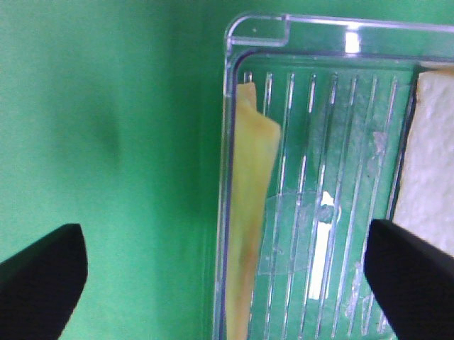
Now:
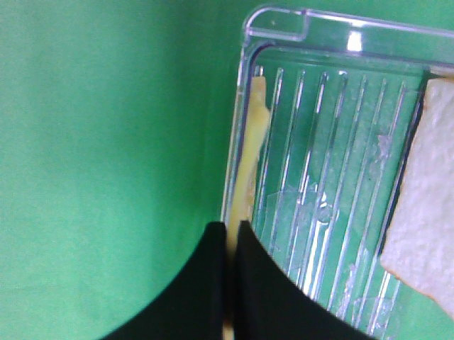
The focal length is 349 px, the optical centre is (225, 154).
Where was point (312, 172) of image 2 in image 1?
[309, 173]
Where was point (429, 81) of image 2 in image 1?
[420, 74]
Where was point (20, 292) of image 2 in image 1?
hidden
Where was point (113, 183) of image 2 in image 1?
[111, 197]
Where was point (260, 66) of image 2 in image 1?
[249, 72]
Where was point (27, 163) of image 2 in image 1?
[26, 183]
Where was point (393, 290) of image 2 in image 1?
hidden
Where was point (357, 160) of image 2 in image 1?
[354, 158]
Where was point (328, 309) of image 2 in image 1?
[337, 308]
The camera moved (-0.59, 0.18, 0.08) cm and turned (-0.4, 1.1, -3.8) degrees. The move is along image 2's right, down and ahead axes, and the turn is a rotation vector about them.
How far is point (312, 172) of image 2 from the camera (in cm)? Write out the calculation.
Match in image 1: (309, 173)
Lens distortion: small
Without the rotation = (309, 173) rotated by (0.4, -1.1, 3.8) degrees = (301, 176)
Disparity in x = 301 - 312 = -11 px
Pixels from centre = 301 - 225 = 76 px
Depth = (focal length * move right - pixels from centre * move ahead) / disparity = (349 * (-0.59) - 76 * 0.08) / (-11) = (-205.91 - 6.08) / (-11) = -211.99 / (-11) = 19.3 cm
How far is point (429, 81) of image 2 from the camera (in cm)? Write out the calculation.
Match in image 1: (420, 74)
Lens distortion: small
Without the rotation = (420, 74) rotated by (0.4, -1.1, 3.8) degrees = (416, 85)
Disparity in x = 416 - 429 = -13 px
Pixels from centre = 416 - 225 = 191 px
Depth = (focal length * move right - pixels from centre * move ahead) / disparity = (349 * (-0.59) - 191 * 0.08) / (-13) = (-205.91 - 15.28) / (-13) = -221.19 / (-13) = 17.0 cm
